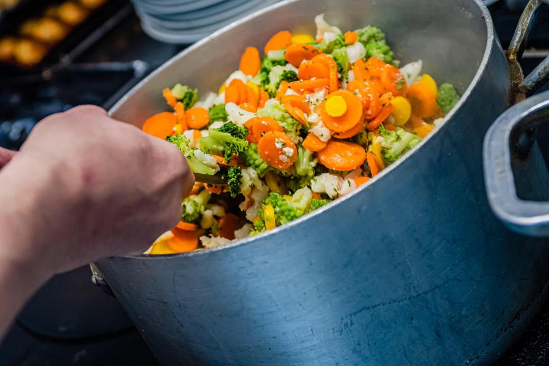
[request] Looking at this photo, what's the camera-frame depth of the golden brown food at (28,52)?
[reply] 141.6 centimetres
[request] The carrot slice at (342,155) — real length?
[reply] 4.2 centimetres
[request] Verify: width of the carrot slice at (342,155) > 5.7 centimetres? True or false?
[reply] false
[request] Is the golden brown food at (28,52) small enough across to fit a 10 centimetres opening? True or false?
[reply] true
